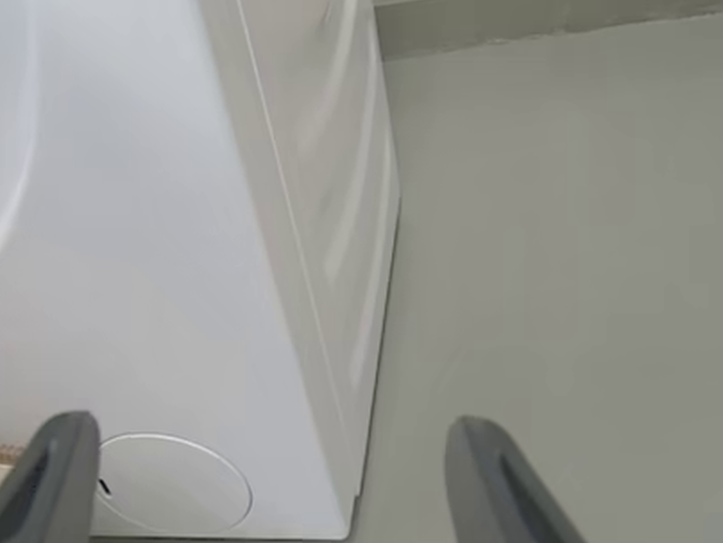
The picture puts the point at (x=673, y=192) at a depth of 79 cm.
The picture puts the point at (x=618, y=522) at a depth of 55 cm.
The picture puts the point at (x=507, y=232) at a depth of 79 cm.
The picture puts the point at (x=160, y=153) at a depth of 37 cm.
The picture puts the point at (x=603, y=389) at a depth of 64 cm.
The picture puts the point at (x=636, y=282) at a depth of 72 cm.
